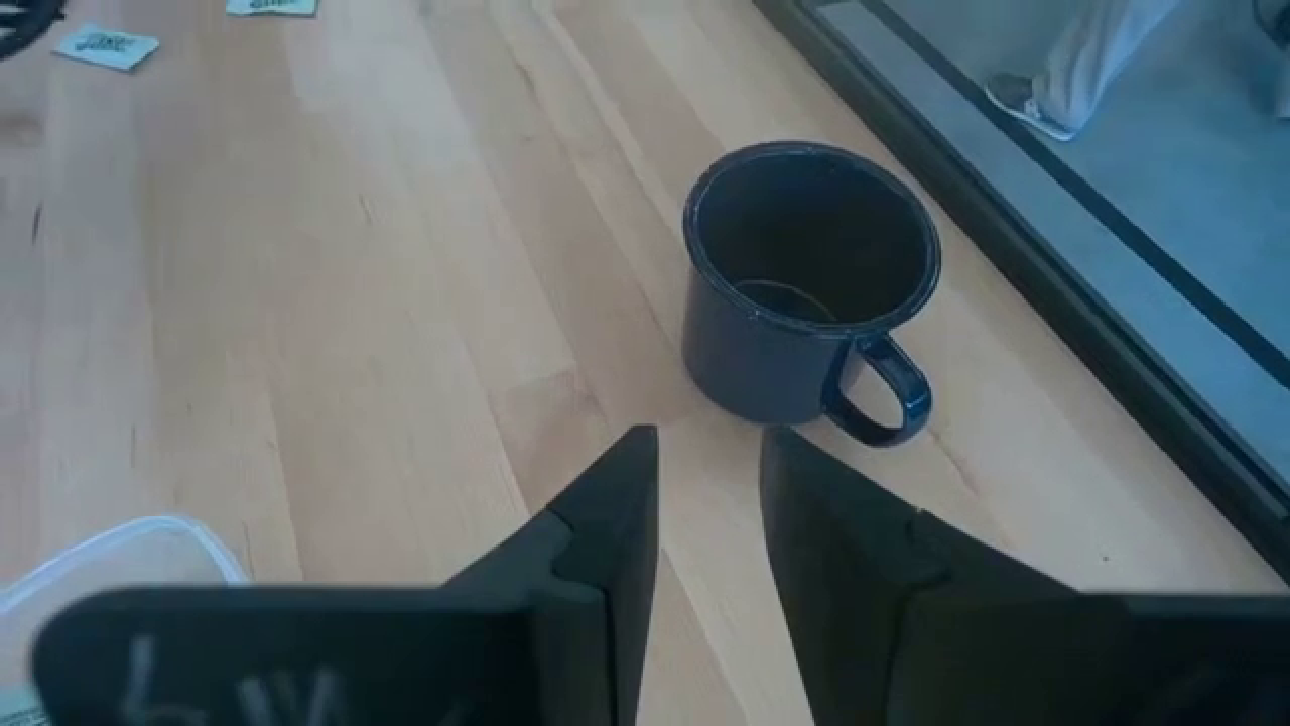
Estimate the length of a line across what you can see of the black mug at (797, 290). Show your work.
Real size ~ 9.3 cm
Edge pixels: (689, 283), (928, 299)
Apparent size = sqrt((928 - 689)**2 + (299 - 283)**2) = 240 px
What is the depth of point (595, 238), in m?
0.368
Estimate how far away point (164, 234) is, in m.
0.351
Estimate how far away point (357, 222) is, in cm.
36.4
